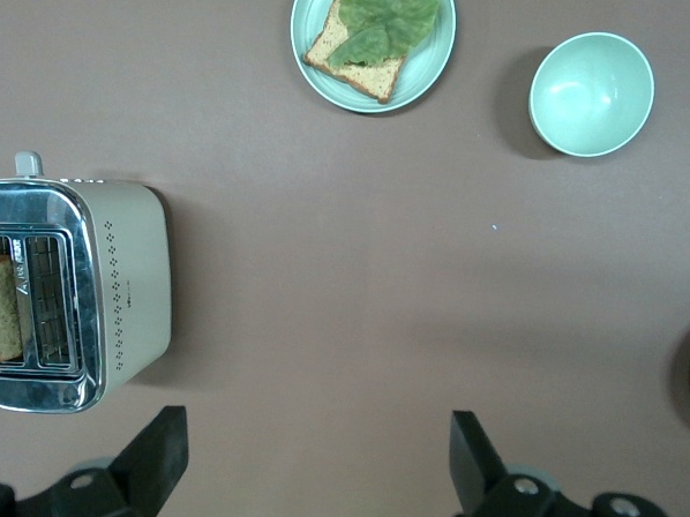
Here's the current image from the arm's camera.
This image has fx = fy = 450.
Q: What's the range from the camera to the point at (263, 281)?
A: 62.4 centimetres
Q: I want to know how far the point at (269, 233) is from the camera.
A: 61.4 centimetres
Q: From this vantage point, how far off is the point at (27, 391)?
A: 49.0 centimetres
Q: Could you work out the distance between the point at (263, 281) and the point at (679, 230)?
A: 54.9 centimetres
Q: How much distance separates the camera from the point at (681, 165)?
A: 55.7 centimetres
